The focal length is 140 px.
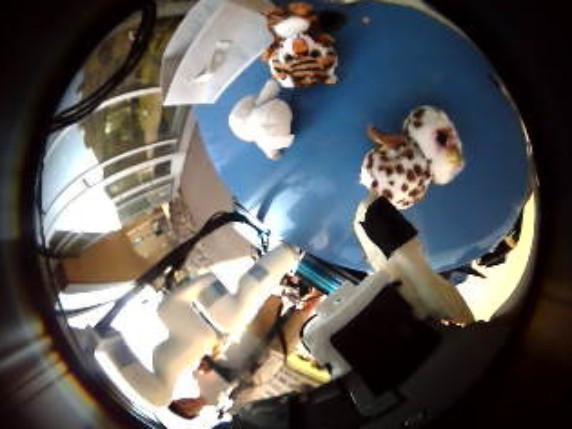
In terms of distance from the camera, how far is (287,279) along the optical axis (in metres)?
0.770

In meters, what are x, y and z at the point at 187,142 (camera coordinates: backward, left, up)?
(-1.964, 1.767, 1.280)

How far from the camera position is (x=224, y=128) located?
0.348 m

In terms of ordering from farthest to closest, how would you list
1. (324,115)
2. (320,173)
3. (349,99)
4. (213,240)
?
(213,240) > (320,173) > (324,115) > (349,99)

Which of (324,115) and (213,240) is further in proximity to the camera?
(213,240)

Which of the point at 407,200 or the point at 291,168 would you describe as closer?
the point at 407,200

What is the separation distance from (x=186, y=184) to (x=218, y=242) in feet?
5.349

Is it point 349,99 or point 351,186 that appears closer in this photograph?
point 349,99

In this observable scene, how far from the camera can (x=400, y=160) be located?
0.378ft

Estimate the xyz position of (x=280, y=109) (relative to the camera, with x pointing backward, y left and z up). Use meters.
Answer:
(-0.177, 0.008, 0.158)

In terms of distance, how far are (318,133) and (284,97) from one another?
0.346 feet

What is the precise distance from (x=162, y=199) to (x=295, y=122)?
16.299 ft

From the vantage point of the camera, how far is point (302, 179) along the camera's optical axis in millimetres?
285

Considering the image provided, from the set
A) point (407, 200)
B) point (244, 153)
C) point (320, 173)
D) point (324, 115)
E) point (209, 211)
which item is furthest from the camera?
point (209, 211)

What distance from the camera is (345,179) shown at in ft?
0.759

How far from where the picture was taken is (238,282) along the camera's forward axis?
359mm

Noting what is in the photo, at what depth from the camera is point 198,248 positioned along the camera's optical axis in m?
4.486

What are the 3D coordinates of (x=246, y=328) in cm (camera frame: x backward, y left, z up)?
(-71.7, 25.7, -73.6)

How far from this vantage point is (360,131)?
0.593ft

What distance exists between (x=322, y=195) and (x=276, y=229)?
0.191 metres

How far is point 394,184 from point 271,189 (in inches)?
10.92

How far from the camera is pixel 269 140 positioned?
207 millimetres

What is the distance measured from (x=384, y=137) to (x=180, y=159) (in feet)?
10.812
